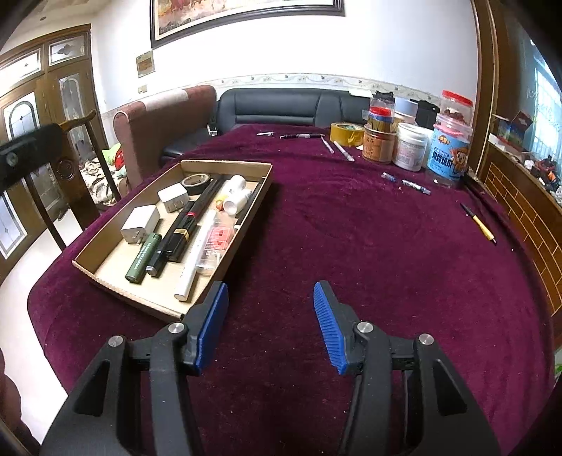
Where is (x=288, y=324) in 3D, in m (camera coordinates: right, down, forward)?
(0.018, 0.089, 0.189)

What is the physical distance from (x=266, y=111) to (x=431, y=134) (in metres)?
1.299

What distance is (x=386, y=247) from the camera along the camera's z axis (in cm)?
25.9

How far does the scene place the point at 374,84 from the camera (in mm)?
1233

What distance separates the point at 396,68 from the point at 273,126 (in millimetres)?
1321

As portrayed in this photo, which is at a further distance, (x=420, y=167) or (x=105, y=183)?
(x=105, y=183)

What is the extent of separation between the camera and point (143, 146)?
1.160 m

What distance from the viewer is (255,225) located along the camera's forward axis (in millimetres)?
302

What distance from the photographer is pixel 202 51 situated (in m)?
1.413

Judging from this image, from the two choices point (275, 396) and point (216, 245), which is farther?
point (216, 245)

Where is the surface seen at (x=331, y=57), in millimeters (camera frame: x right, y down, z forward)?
(475, -1320, 1212)

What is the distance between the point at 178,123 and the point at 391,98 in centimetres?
159.9

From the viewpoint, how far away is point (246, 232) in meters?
0.291

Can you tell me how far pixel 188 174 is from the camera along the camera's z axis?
427mm

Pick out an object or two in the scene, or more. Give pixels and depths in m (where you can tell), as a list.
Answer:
- yellow tape roll (346,135): 0.543 m
- lighter (143,258): 0.237 m
- tray (123,288)

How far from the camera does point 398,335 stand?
0.167 meters

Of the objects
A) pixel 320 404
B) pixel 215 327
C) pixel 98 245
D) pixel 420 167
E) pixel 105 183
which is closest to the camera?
pixel 215 327

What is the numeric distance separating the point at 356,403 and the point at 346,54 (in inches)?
73.19
